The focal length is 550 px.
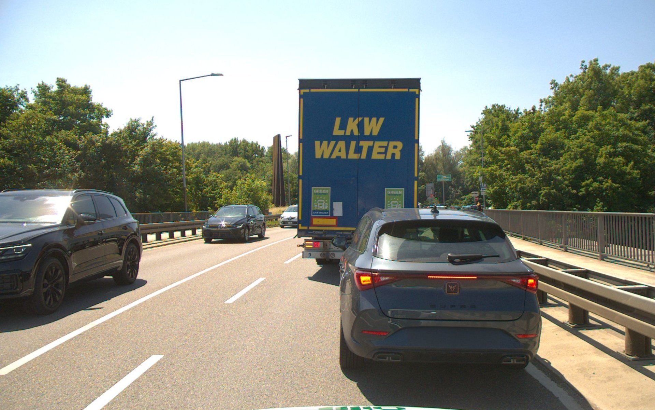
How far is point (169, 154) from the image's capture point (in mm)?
34476

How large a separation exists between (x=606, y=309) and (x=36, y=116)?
29.7m

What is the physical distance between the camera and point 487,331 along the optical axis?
4.20 m

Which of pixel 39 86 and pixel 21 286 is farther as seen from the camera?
pixel 39 86

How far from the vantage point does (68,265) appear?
26.3 feet

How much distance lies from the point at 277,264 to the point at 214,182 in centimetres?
3433

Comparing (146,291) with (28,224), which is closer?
(28,224)

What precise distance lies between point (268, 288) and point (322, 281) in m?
1.51

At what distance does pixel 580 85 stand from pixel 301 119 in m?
59.1

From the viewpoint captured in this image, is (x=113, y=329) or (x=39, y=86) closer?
(x=113, y=329)

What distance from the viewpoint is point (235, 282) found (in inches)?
428

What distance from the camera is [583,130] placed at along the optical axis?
159 ft

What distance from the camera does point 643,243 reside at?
1020cm

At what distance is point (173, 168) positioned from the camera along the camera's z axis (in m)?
34.3

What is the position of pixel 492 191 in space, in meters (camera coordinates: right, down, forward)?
(13.68, -0.84, 47.13)

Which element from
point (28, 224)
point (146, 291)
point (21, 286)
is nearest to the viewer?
point (21, 286)

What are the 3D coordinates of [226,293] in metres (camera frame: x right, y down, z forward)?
(-1.81, 1.49, 9.38)

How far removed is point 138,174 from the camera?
30987 millimetres

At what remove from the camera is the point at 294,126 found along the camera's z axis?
38.6ft

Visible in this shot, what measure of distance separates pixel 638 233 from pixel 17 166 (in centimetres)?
2725

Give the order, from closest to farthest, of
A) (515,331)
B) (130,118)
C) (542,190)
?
1. (515,331)
2. (130,118)
3. (542,190)

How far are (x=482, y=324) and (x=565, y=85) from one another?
65717 mm

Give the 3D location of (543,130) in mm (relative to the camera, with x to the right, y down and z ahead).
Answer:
(19365, -6283, 50666)
